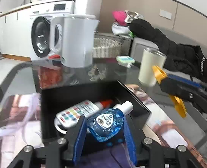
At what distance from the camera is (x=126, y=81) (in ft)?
1.42

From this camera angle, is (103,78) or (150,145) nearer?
(150,145)

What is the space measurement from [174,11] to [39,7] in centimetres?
170.7

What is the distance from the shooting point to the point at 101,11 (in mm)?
1422

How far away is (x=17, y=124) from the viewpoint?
0.20 metres

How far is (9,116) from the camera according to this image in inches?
8.19

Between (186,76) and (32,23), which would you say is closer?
(186,76)

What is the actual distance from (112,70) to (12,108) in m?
0.40

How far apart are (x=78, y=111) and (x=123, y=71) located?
332 mm

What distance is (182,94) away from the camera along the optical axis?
0.10 metres

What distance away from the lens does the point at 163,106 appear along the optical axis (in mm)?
327

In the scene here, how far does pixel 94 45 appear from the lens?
1.20 m

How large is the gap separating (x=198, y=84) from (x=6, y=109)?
40.3 cm

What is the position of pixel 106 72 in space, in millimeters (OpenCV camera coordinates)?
(12, -48, 478)

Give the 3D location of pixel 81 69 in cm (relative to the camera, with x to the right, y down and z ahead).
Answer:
(-9.1, -5.8, 47.6)

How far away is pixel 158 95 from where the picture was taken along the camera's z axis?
15.06 inches
